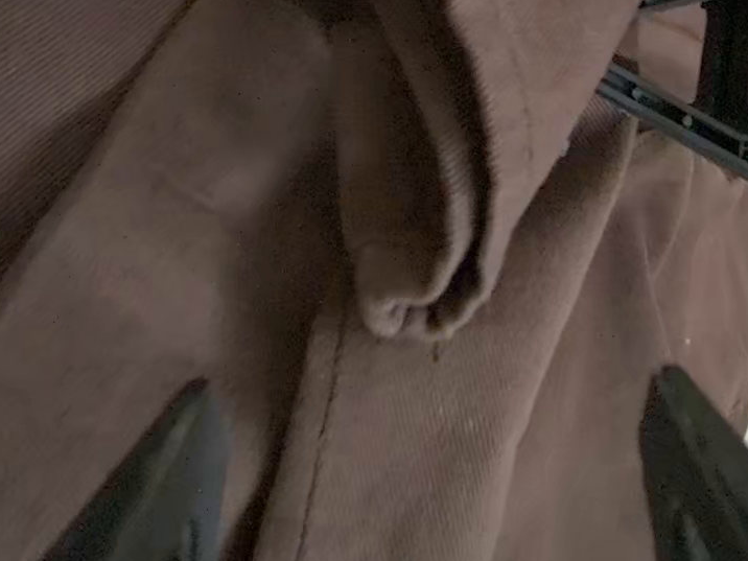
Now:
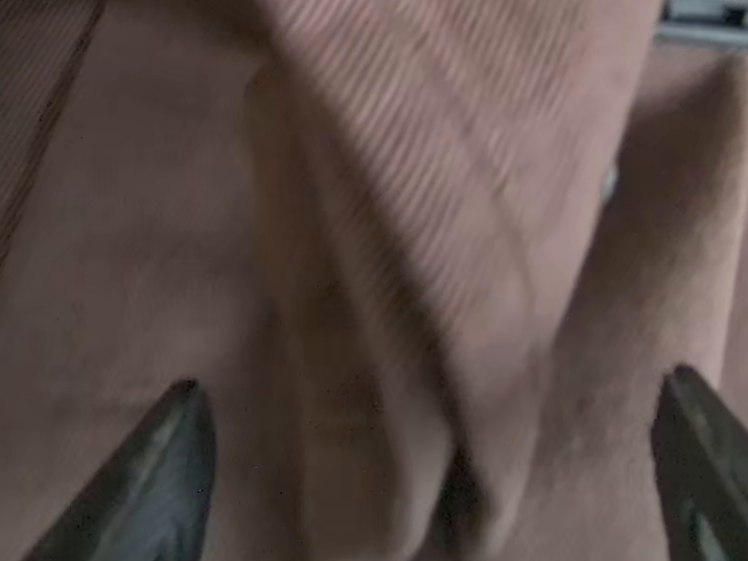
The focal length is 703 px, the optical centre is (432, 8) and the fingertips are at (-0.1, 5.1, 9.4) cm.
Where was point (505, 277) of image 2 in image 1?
[520, 171]
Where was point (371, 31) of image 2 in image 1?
[488, 24]
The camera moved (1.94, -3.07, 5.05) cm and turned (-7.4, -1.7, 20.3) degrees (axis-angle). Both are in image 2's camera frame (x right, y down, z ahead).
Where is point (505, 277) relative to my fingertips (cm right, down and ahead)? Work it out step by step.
Same point in image 1: (520, 171)
Lens distortion: small
Corrected for the turn = (520, 171) rotated by (7.4, 1.7, -20.3) degrees = (574, 37)
Disparity in y = 37 - 277 = -240 px
Pixels from centre = 37 - 8 = 29 px
Depth = (focal length · move down - pixels from centre · move ahead) / disparity = (703 · (-3.07) - 29 · 5.05) / (-240) = (-2158.21 - 146.45) / (-240) = -2304.66 / (-240) = 9.6 cm
Right of the camera ≈ 1.0 cm
Down from the camera ≈ 3.4 cm
Offset = (right, down, depth) - fingertips = (1.0, 3.4, 9.6) - (-0.1, 5.1, 9.4) = (1.1, -1.7, 0.2) cm
Between the fingers? maybe
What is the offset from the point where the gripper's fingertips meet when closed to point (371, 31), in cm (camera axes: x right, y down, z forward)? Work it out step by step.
Same point in image 1: (488, 24)
Lens distortion: small
Corrected for the turn = (488, 24) rotated by (7.4, 1.7, -20.3) degrees = (495, -90)
Disparity in x = 495 - 371 = 124 px
Pixels from centre = 495 - 432 = 63 px
Depth = (focal length · move right - pixels from centre · move ahead) / disparity = (703 · 1.94 - 63 · 5.05) / 124 = (1363.82 - 318.15) / 124 = 1045.67 / 124 = 8.4 cm
Right of the camera = (x - centre x) · depth / focal length = (371 - 432) · 8.4 / 703 = -0.7 cm
Down from the camera = (y - centre y) · depth / focal length = (31 - 8) · 8.4 / 703 = 0.3 cm
Offset = (right, down, depth) - fingertips = (-0.7, 0.3, 8.4) - (-0.1, 5.1, 9.4) = (-0.6, -4.8, -1.0) cm
Between the fingers? no
